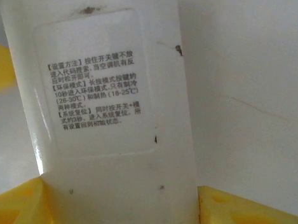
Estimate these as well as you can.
- What's the hand-relative offset to the smooth printed label located at 96,91 (centimeters)? Reply in plain English.
- The smooth printed label located at 96,91 is 0.9 cm to the left, 4.3 cm up and 0.0 cm back.
- Required end-effector translation to the remote control located at 105,113 (centimeters)? Reply in plain English.
- It needs 0.7 cm to the left, 3.7 cm up and 0.2 cm back.
